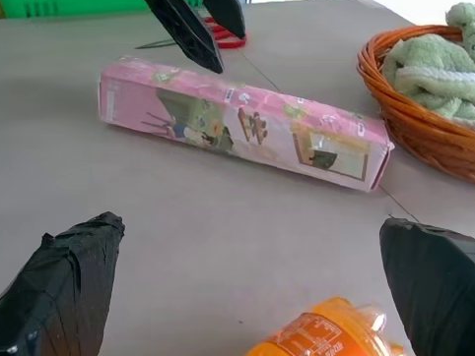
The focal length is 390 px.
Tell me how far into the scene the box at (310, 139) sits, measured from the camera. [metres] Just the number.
0.332
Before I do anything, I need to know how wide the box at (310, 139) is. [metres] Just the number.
0.062
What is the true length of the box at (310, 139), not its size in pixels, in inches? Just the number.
10.4
